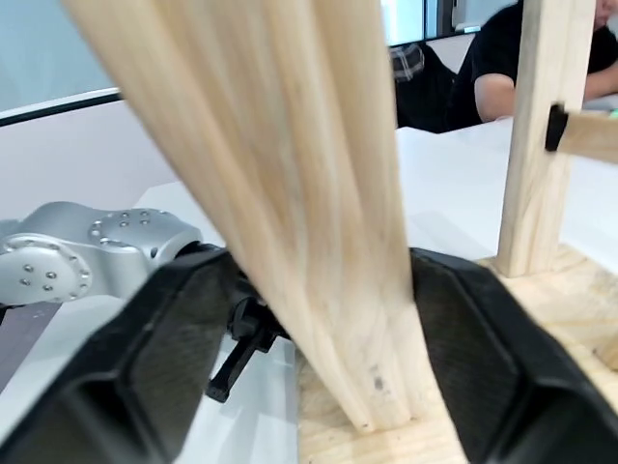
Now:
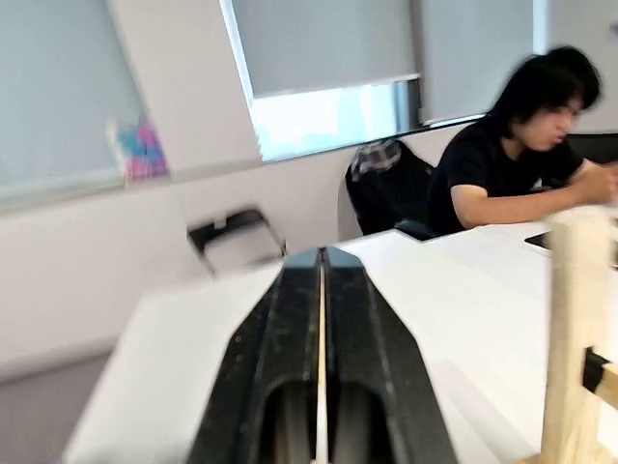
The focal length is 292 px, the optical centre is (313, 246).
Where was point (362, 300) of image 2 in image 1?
on the gripper
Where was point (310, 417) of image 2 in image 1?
on the gripper
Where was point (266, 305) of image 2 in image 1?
on the gripper
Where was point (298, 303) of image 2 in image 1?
on the gripper
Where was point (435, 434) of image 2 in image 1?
on the gripper
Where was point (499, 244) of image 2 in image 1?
hidden
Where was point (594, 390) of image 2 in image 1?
moved
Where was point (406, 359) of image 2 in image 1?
on the gripper
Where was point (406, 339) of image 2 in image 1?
on the gripper
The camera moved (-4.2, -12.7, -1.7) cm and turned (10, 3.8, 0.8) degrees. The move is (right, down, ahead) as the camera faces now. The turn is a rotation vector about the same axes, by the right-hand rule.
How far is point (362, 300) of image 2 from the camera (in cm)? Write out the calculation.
Match in image 1: it moves with the camera, so can't triangulate
Depth by eye ≈ 6.7 cm
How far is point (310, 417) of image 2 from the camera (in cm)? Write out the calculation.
Match in image 1: it moves with the camera, so can't triangulate
Depth by eye ≈ 5.9 cm
